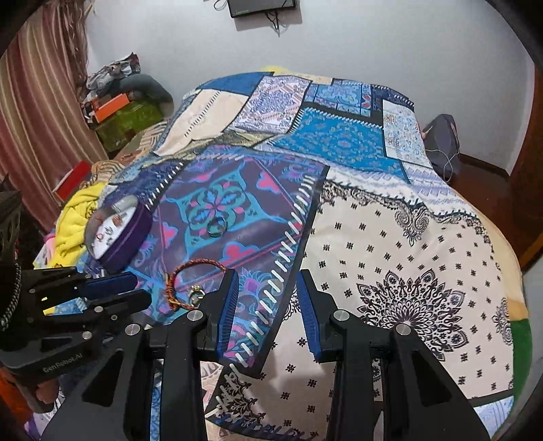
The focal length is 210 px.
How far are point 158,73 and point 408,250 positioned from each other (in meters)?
1.89

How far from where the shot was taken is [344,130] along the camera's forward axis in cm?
44.5

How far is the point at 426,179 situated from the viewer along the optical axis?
0.949ft

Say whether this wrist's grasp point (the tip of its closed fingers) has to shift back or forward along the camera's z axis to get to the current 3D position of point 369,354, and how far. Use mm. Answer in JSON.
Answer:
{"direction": "back", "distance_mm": 75}

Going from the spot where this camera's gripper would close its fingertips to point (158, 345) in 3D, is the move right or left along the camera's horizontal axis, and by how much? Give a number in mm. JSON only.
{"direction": "left", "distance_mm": 41}

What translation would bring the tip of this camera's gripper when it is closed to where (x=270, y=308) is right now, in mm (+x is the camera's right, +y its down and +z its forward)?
(4, 33, 35)

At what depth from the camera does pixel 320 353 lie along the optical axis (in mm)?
64

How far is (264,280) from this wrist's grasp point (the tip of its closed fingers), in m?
0.05

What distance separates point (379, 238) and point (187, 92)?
1714 mm

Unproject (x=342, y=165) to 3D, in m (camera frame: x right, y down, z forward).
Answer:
(0.128, -0.096, 0.316)

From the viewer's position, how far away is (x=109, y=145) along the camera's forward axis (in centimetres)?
131.2

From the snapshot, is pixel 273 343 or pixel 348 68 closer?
pixel 273 343

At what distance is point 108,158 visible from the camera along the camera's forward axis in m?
1.39

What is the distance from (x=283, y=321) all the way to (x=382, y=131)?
1.654 ft

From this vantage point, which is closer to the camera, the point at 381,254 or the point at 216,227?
the point at 381,254

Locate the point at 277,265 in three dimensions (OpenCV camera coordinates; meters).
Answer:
(0.012, 0.037, 0.189)

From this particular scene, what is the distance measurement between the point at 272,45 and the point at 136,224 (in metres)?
1.35

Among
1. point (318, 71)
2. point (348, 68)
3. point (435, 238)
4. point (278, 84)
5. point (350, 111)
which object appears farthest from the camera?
point (318, 71)

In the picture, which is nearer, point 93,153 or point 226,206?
point 226,206

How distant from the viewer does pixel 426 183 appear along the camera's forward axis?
0.28 m

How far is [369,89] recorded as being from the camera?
1.602ft

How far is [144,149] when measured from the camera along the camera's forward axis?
86.9cm

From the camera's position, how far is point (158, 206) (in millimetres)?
255

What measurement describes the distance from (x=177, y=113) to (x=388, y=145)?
0.60 m

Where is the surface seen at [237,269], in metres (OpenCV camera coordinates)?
(-0.025, 0.042, 0.188)

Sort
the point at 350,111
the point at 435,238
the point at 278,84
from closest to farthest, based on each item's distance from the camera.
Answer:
1. the point at 435,238
2. the point at 350,111
3. the point at 278,84

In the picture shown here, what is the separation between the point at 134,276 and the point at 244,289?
0.11m
